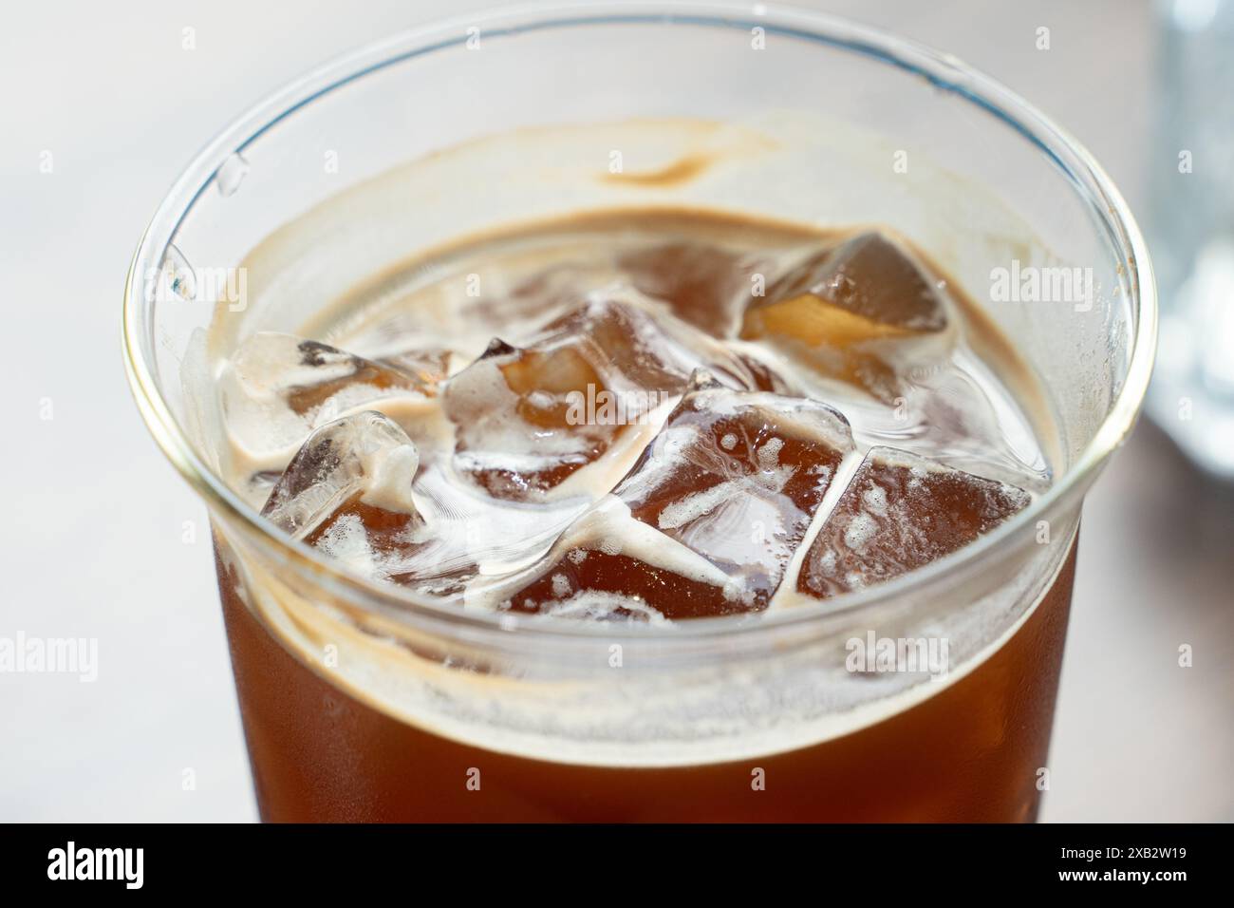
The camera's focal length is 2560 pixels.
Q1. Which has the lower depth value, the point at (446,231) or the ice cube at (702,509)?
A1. The ice cube at (702,509)

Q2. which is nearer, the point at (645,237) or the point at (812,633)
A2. The point at (812,633)

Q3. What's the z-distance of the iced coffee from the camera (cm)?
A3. 23.2 centimetres

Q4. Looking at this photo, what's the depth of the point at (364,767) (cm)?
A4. 22.5 centimetres

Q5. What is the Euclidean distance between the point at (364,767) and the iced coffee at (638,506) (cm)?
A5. 3.4 centimetres

